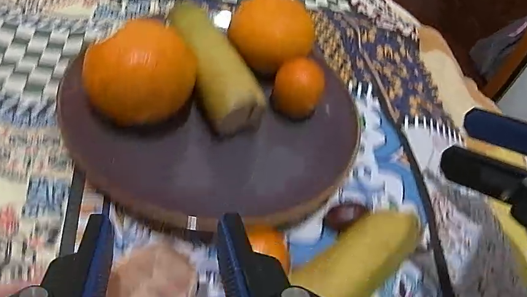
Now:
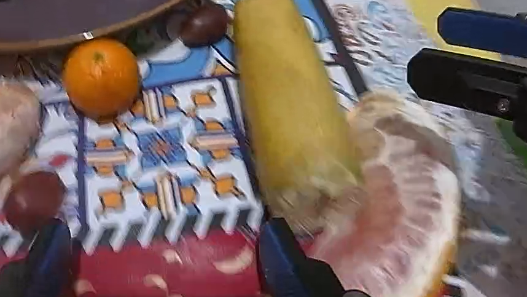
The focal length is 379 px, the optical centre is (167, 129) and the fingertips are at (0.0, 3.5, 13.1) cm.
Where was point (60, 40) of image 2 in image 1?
[218, 218]
